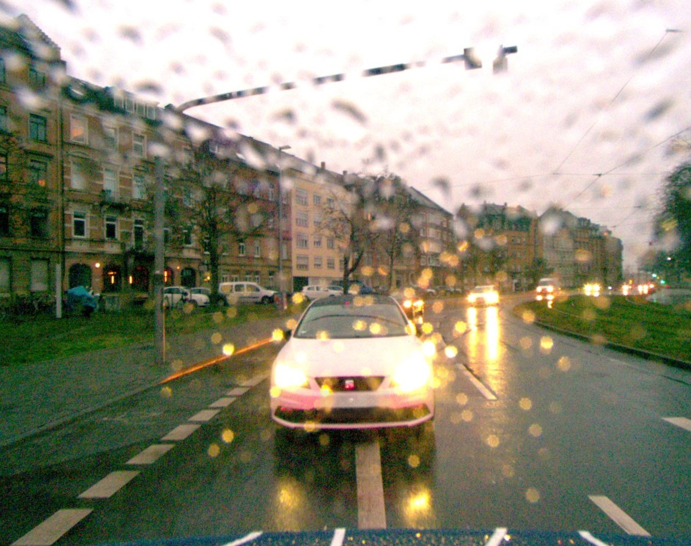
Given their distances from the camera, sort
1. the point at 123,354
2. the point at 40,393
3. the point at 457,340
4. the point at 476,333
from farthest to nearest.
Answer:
the point at 476,333 → the point at 457,340 → the point at 123,354 → the point at 40,393

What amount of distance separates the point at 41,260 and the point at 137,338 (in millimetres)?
25188

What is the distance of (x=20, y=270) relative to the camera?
33.1 meters

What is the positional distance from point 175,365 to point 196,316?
47.2 feet

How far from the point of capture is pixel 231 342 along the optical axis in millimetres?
14318

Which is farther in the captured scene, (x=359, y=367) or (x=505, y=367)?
(x=505, y=367)

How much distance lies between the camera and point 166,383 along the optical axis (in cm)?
850

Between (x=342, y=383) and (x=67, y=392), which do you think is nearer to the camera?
(x=342, y=383)

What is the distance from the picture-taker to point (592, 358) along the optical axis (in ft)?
33.0

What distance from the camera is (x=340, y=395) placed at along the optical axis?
4679 millimetres

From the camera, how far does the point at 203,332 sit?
16.8 m

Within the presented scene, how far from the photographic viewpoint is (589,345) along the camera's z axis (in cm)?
1182

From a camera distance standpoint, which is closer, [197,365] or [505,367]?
[505,367]

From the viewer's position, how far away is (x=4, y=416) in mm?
6273

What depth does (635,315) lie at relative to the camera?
2056 cm

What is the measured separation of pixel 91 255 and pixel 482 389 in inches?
1471

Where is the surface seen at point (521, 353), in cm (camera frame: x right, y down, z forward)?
(410, 189, 1113)

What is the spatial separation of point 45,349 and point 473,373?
10802 millimetres

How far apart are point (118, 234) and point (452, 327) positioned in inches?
1251

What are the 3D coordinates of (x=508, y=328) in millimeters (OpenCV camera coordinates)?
(5907, 2034, 17301)

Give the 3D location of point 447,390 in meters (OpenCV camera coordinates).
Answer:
(1.60, 1.86, 7.45)

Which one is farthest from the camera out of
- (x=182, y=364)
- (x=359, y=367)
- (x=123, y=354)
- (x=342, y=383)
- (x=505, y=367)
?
(x=123, y=354)

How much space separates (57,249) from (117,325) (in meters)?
20.7
